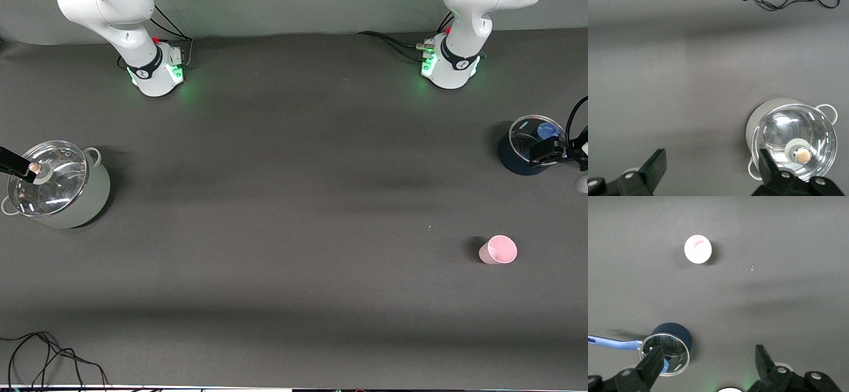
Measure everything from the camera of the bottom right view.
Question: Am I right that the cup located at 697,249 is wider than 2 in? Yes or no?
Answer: Yes

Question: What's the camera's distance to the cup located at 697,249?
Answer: 48.9 cm

